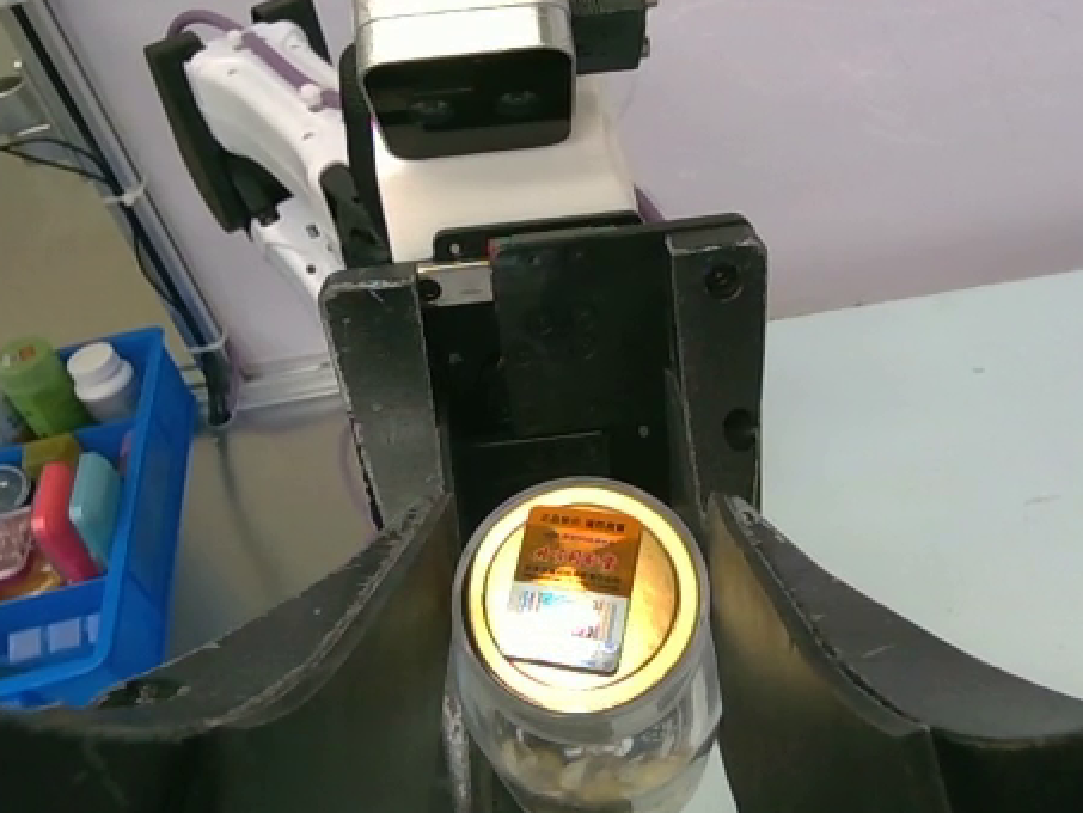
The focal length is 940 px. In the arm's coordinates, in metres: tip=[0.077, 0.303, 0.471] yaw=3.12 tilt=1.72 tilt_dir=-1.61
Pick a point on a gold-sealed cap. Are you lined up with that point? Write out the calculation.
Gold-sealed cap: at (584, 591)
Going straight down, the gripper lands at: (580, 518)
Offset right in the picture ≈ 0.000 m
Offset up in the picture ≈ -0.012 m
Picture right, in the arm's axes = (cos(yaw), sin(yaw)) = (cos(3.12), sin(3.12)) = (-1.000, 0.022)
Picture up, in the arm's axes = (-sin(yaw), cos(yaw)) = (-0.022, -1.000)
Move = offset right × picture right + offset up × picture up = 0.000 × (-1.000, 0.022) + (-0.012) × (-0.022, -1.000) = (0.000, 0.012) m
Goal = tip + move = (0.077, 0.303) + (0.000, 0.012) = (0.077, 0.315) m
Length of the move = √(0.000² + 0.012²) = 0.012 m
Lined up (within 0.02 m)? 0.012 < 0.02, so yes
